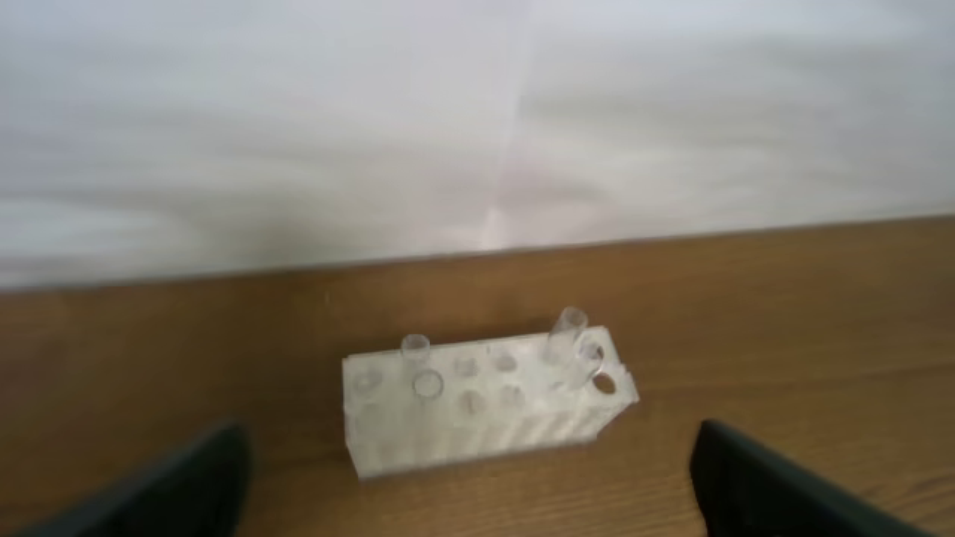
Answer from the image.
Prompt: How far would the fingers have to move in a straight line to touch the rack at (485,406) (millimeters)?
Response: Around 207 millimeters.

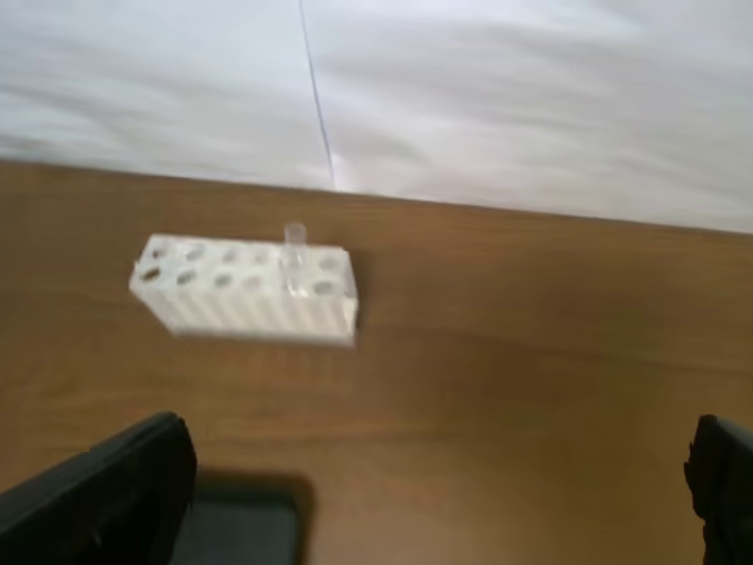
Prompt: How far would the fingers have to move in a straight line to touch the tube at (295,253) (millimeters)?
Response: Around 369 millimeters.

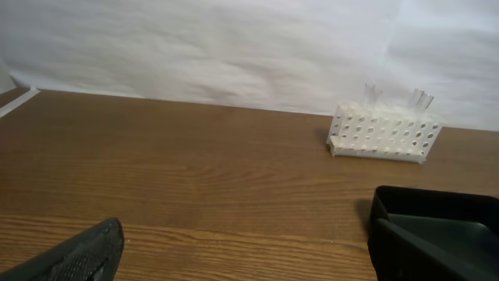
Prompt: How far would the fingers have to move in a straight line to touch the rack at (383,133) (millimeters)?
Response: Around 439 millimeters.

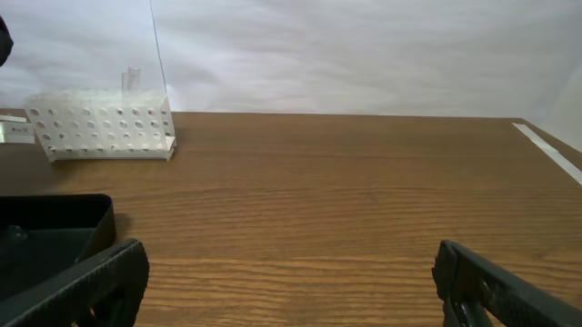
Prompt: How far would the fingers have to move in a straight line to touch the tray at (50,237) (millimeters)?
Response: Around 343 millimeters.

